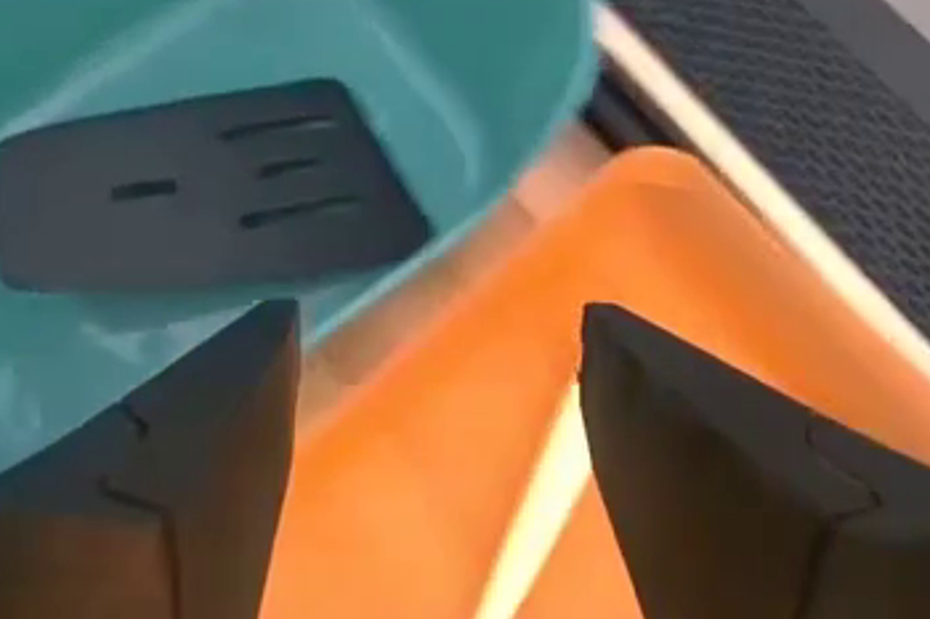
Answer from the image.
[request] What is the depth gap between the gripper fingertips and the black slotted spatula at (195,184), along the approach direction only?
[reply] 0.194 m from the fingertips.
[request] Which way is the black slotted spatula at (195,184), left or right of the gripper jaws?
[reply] Left!
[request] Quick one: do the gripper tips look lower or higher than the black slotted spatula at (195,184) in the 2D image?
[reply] The gripper tips are lower in the 2D image.
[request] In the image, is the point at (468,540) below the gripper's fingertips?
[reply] Yes.
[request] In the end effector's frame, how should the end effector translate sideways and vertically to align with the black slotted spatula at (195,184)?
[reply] You'd move 0.074 m left and 0.051 m down.
